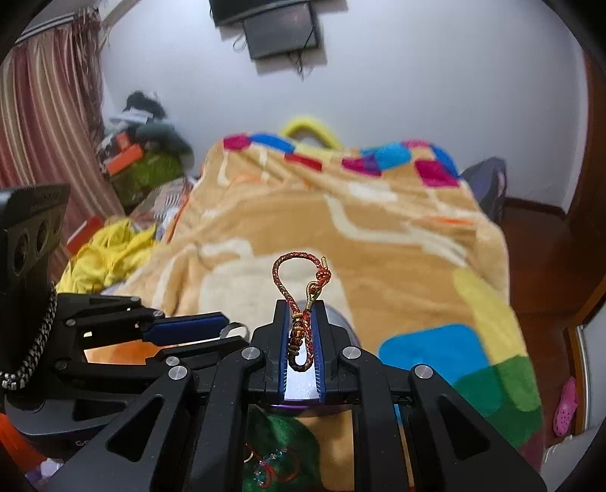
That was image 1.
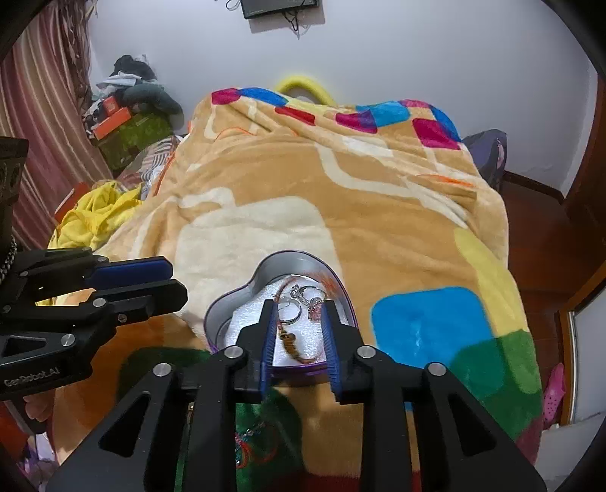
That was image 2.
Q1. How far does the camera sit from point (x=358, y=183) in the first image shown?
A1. 56.1 cm

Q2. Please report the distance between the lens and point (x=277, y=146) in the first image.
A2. 64.6 cm

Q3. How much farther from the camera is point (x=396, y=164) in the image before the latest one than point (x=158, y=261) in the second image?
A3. 43.2 cm

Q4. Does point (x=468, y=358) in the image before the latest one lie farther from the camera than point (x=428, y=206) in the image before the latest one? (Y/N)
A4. N

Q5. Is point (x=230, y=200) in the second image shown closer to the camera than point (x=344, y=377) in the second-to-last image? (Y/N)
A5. N

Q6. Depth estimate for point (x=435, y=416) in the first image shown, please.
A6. 4.5 cm

